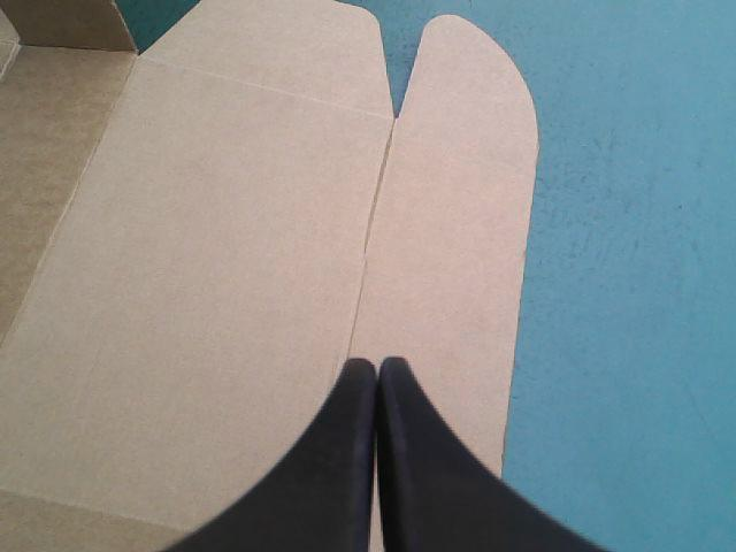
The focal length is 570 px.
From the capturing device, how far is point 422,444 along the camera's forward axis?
85 millimetres

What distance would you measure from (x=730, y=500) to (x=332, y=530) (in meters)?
0.339

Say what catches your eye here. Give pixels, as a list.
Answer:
- box (231, 230)

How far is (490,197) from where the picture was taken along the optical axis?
37.6 centimetres

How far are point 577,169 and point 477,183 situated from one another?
0.072 metres

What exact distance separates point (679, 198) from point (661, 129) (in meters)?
0.055

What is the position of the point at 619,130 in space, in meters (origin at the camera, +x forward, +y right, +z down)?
(0.406, 0.179, -0.084)

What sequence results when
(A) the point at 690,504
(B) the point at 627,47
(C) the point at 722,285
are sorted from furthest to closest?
(B) the point at 627,47
(C) the point at 722,285
(A) the point at 690,504

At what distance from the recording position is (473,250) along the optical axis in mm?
358

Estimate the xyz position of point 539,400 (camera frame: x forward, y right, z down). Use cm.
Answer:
(33.0, 10.0, 8.8)

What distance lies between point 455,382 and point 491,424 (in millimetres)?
30

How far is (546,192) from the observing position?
384mm

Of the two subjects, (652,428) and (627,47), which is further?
(627,47)

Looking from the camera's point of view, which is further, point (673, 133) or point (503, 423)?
point (673, 133)

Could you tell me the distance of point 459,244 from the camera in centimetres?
35.8

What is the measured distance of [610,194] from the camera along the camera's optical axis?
1.264ft

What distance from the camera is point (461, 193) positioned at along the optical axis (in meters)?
0.374

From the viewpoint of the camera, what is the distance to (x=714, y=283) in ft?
1.192
